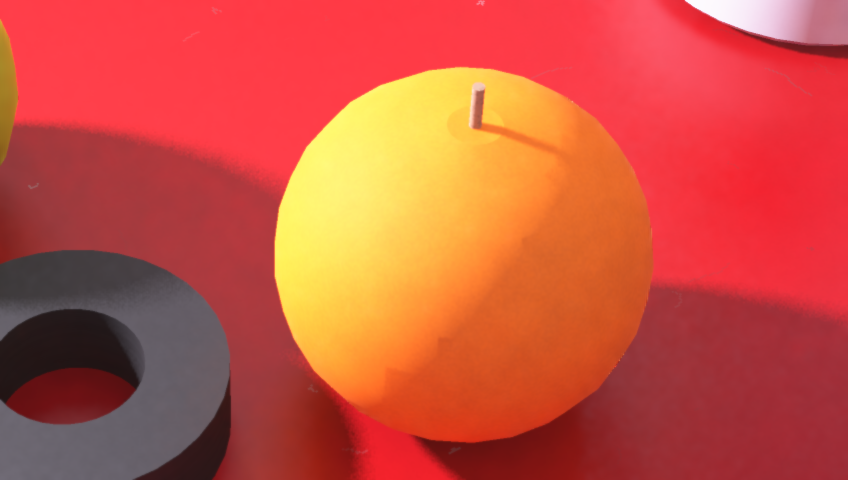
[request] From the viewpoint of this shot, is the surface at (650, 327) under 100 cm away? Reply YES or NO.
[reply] YES
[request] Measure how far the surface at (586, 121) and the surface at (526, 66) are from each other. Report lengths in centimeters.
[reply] 11.4 cm
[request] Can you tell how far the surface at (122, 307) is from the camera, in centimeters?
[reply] 46.0 cm
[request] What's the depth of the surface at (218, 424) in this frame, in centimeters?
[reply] 44.5 cm
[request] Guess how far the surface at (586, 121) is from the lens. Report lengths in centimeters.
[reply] 43.9 cm
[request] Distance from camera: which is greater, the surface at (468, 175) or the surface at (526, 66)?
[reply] the surface at (526, 66)
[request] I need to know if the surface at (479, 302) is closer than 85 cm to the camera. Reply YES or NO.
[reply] YES
